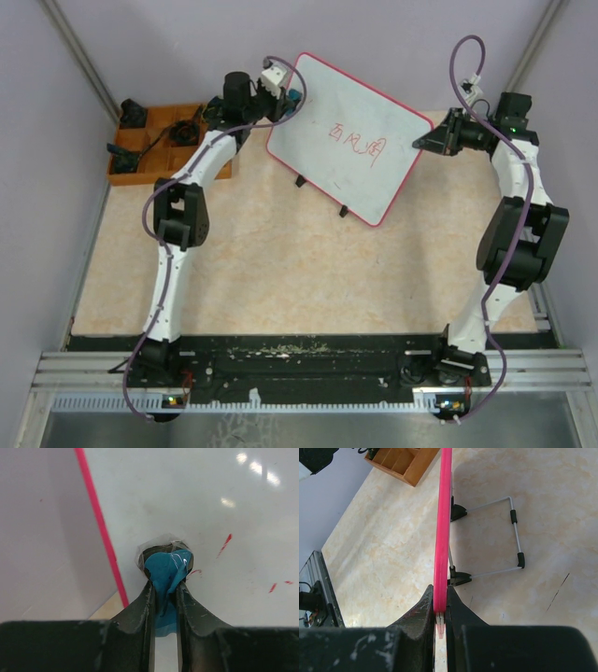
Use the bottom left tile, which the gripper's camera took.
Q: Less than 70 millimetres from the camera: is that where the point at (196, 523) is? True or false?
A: false
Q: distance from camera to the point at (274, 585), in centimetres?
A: 15.1 centimetres
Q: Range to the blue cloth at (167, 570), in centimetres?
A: 12.7 centimetres
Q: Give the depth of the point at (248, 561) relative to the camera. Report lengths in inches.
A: 5.9 inches
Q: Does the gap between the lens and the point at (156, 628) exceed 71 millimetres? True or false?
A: true
